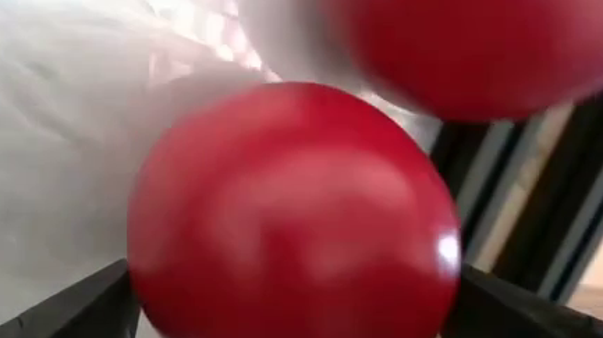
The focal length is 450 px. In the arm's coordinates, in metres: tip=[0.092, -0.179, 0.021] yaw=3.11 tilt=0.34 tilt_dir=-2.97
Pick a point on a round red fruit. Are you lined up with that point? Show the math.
Round red fruit: pixel (290, 241)
Going straight down, the gripper lands at: (284, 279)
Offset right in the picture ≈ -0.013 m
Offset up in the picture ≈ 0.022 m
Picture right, in the arm's axes = (cos(yaw), sin(yaw)) = (cos(3.11), sin(3.11)) = (-1.000, 0.032)
Picture up, in the arm's axes = (-sin(yaw), cos(yaw)) = (-0.032, -1.000)
Move = offset right · picture right + offset up · picture up = -0.013 · (-1.000, 0.032) + 0.022 · (-0.032, -1.000) = (0.012, -0.022) m
New position = tip + move = (0.092, -0.179) + (0.012, -0.022) = (0.104, -0.201) m
Distance to move = √(0.012² + (-0.022)²) = 0.025 m
Lined up (within 0.02 m)? 0.025 ≥ 0.02, so no
